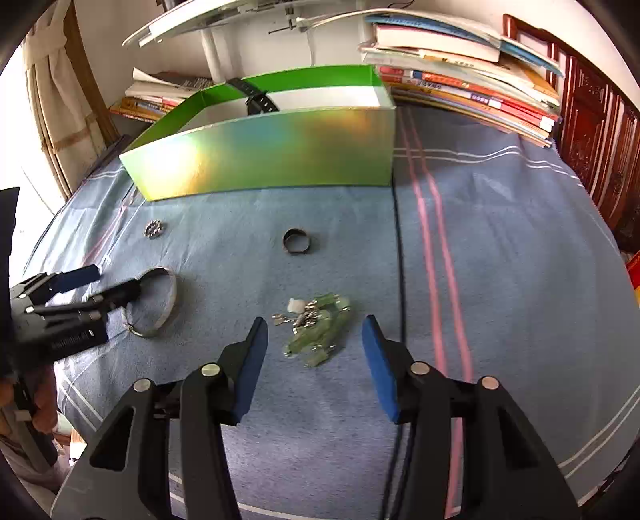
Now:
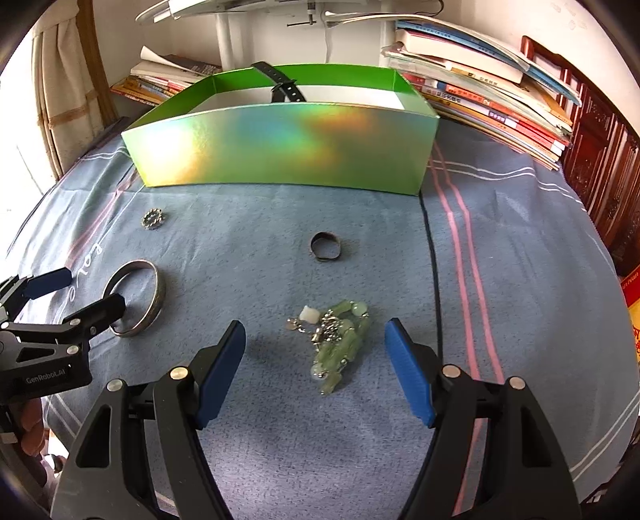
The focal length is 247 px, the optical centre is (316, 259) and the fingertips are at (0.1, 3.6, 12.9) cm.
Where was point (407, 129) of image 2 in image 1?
[369, 125]
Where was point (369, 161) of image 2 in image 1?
[338, 159]
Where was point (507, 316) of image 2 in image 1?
[481, 298]
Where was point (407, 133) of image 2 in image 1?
[369, 128]
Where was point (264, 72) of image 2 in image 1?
[237, 87]
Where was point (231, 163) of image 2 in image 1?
[219, 173]
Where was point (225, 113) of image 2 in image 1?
[210, 129]
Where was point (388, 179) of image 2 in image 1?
[358, 173]
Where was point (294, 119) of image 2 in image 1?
[269, 129]
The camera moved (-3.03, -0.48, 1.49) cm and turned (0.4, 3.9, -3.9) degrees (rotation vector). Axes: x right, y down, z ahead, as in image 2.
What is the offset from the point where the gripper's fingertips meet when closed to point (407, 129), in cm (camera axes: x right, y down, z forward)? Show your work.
Match in image 1: (369, 125)
Lens distortion: too large to triangulate
Estimated depth ≈ 14.2 cm
Right of the camera ≈ 6.2 cm
Down from the camera ≈ -8.8 cm
Offset = (right, down, depth) − fingertips = (6.2, -8.8, 14.2) − (0.1, 3.6, 12.9) = (6.1, -12.4, 1.3) cm
Would closing now pinch that exact spot? no
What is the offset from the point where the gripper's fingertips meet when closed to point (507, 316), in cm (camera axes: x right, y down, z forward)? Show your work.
Match in image 1: (481, 298)
Lens distortion: too large to triangulate
Estimated depth ≈ 12.1 cm
Right of the camera ≈ 12.4 cm
Down from the camera ≈ 3.7 cm
Offset = (right, down, depth) − fingertips = (12.4, 3.7, 12.1) − (0.1, 3.6, 12.9) = (12.3, 0.1, -0.8) cm
Would closing now pinch that exact spot? no
